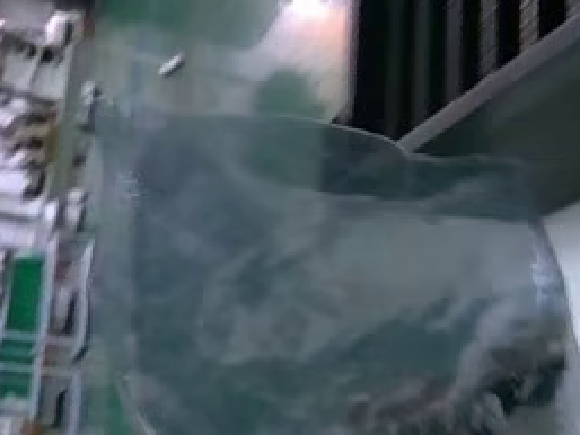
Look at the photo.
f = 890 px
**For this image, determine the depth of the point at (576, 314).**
62.6 cm

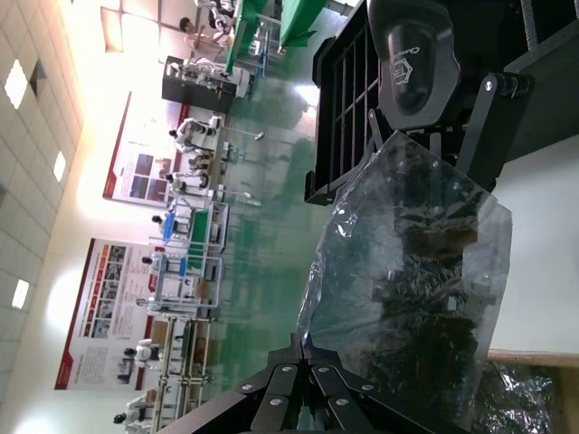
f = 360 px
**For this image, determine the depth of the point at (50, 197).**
654.5 cm

